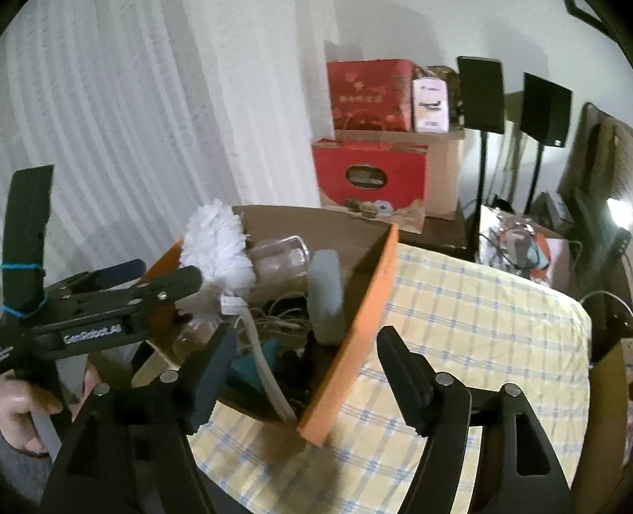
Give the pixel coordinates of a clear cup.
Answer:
(284,259)

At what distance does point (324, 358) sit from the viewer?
0.245 meters

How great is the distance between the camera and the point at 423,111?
581mm

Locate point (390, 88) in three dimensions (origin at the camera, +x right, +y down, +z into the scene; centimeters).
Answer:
(20.2, -45.6, 55.0)

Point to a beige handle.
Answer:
(268, 374)

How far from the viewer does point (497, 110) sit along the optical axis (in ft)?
1.654

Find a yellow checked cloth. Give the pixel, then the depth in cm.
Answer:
(477, 316), 26.1 cm

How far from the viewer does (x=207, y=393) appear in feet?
0.227

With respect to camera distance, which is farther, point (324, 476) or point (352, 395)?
point (352, 395)

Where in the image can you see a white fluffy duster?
[219,251]

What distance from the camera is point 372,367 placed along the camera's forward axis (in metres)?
0.237

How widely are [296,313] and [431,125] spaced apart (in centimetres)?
64.2

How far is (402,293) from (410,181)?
1.345ft

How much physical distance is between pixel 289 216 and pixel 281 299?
118 mm

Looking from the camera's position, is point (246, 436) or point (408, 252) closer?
point (246, 436)

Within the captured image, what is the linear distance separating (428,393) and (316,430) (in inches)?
5.04

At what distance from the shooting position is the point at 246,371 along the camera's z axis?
21.4cm

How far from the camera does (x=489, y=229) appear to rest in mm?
591

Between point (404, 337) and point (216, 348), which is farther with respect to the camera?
point (404, 337)

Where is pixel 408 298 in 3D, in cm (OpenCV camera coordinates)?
(11.6, 5.2, 30.2)

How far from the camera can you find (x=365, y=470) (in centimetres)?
15.7
